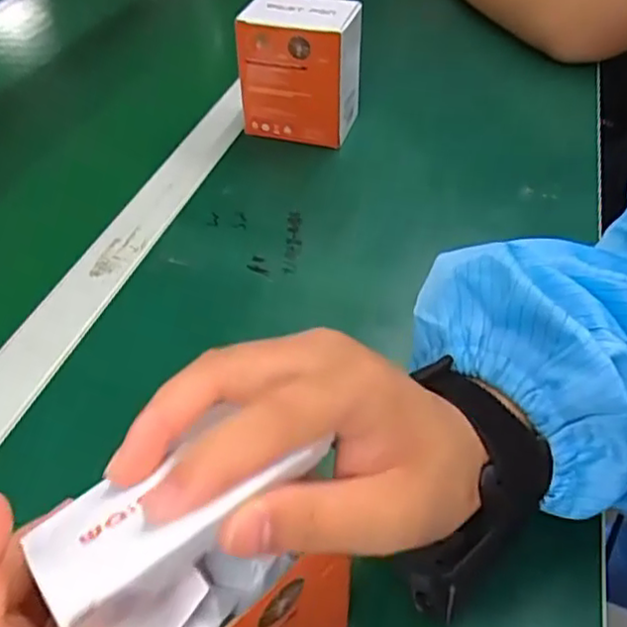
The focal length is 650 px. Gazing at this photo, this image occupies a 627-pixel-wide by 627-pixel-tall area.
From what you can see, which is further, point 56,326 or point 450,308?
point 56,326

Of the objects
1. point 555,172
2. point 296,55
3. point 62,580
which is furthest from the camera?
point 555,172

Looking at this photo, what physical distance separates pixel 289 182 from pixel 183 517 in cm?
38.4

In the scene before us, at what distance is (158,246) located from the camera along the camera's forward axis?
452 millimetres

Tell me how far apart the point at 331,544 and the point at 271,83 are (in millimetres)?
409

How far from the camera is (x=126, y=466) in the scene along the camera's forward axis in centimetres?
20.2

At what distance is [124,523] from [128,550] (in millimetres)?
15

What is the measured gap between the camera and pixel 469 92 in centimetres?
72.5

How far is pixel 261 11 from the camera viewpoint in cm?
49.6

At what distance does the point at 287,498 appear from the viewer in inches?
7.43

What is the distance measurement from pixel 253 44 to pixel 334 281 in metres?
0.209

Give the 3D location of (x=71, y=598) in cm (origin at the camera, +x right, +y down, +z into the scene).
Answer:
(-5.9, 6.9, 16.4)

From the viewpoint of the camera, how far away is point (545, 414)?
250 mm

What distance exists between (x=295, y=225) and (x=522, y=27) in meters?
0.551

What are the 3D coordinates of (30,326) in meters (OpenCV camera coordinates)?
(-0.177, 0.007, 0.404)

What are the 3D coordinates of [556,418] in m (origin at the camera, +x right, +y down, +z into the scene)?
(0.091, 0.039, 0.249)

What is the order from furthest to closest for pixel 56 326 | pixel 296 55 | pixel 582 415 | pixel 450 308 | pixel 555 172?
pixel 555 172, pixel 296 55, pixel 56 326, pixel 450 308, pixel 582 415

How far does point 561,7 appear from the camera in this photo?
2.446 feet

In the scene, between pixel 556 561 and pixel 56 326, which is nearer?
pixel 556 561

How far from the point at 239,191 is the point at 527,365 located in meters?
0.306

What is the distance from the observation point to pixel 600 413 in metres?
0.246

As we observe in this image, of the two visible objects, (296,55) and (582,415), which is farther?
(296,55)

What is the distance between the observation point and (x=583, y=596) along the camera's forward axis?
28.8 centimetres
